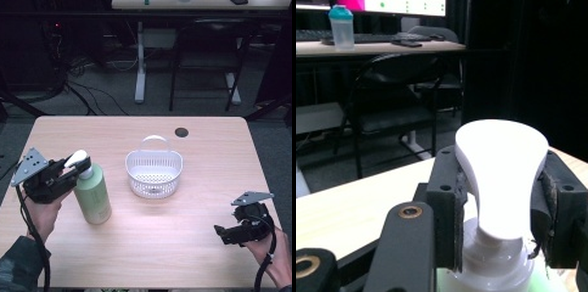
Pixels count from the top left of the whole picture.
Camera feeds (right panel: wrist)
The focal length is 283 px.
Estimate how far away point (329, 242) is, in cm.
38.2
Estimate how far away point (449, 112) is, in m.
2.80
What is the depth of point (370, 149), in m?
1.99
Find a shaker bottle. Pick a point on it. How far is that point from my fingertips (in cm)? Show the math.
Where the fingertips would meet: at (494, 173), depth ≈ 11.4 cm
Shaker bottle: at (343, 25), depth ≈ 112.9 cm
Forward = object depth − fingertip depth = 112.9 − 11.4 = 101.5 cm
Right of the fingertips ≈ -52.0 cm
Down from the fingertips ≈ -53.0 cm
Total distance = √(forward² + right² + down²) = √(101.5² + (-52.0)² + (-53.0)²) = 125.8 cm
